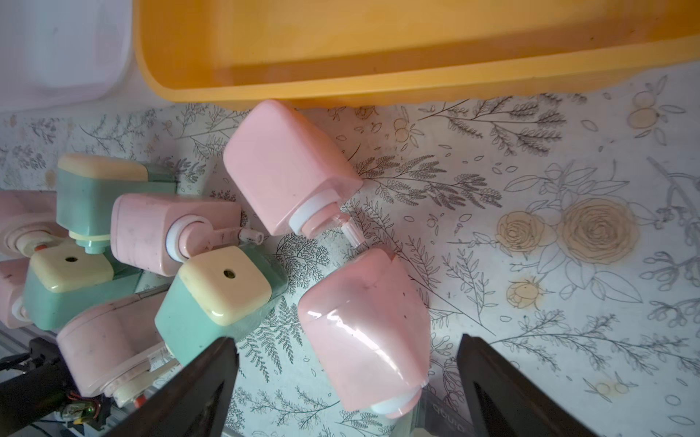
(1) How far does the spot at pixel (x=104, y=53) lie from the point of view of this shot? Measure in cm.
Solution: Depth: 31.7 cm.
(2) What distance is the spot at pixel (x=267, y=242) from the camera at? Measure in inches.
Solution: That's 9.5 in.
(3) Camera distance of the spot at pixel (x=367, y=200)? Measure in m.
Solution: About 0.204 m.
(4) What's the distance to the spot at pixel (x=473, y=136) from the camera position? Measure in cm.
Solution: 17.5 cm or so.
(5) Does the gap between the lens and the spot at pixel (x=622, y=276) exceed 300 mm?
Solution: No
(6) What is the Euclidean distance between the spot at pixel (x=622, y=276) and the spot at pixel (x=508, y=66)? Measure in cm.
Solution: The distance is about 14.4 cm.
